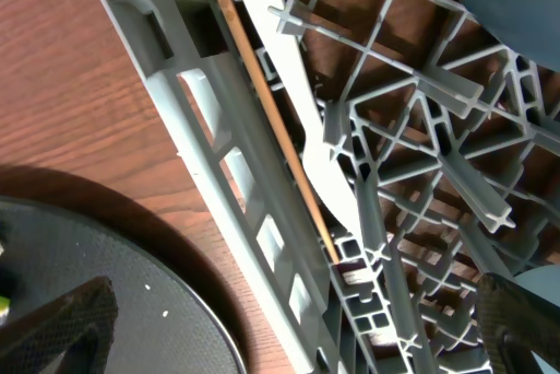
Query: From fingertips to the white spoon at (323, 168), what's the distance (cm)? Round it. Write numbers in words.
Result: thirteen centimetres
